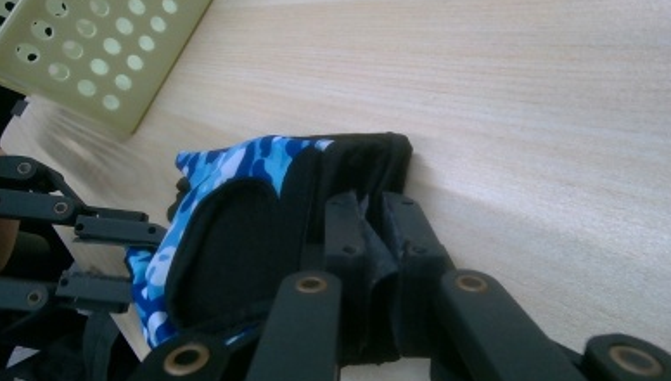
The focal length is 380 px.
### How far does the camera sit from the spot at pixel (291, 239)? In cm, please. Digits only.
9.8

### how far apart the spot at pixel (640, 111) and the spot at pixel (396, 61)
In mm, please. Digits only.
82

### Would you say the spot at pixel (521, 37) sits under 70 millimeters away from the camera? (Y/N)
N.

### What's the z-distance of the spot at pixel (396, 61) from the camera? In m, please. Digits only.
0.150

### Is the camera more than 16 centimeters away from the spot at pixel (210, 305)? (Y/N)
N.

